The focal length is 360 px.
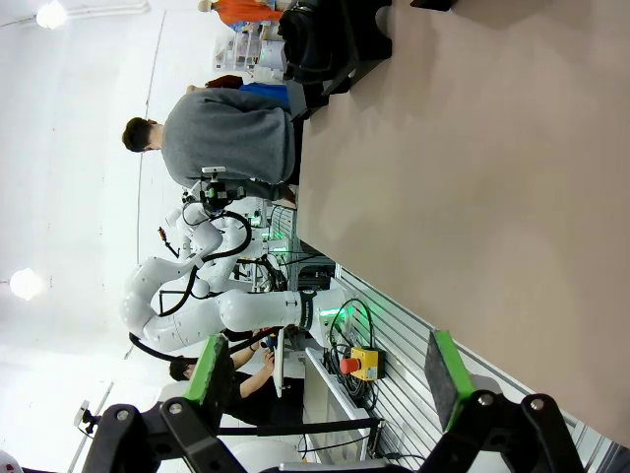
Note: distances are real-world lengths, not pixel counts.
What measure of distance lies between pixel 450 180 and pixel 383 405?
2.062ft

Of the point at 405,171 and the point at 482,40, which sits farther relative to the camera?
the point at 405,171

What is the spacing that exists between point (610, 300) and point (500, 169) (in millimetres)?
171

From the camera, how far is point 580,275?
0.719ft

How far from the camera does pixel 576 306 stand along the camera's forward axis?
0.221 meters

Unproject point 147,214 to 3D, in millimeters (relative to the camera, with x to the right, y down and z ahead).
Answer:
(-2354, -415, 4593)

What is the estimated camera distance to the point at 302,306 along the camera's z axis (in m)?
1.071

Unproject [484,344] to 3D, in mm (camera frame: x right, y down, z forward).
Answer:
(172, 102, 326)

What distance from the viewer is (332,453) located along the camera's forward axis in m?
1.015

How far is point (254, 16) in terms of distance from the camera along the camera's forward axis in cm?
349.8

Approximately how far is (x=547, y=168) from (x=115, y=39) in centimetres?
608.4

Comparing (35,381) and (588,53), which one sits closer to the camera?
(588,53)

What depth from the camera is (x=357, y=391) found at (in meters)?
0.927

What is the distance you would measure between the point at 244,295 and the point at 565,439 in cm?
98.7

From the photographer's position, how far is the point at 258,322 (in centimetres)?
101.0

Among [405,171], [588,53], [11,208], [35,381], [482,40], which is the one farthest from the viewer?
[11,208]

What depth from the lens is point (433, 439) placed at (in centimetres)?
59.7
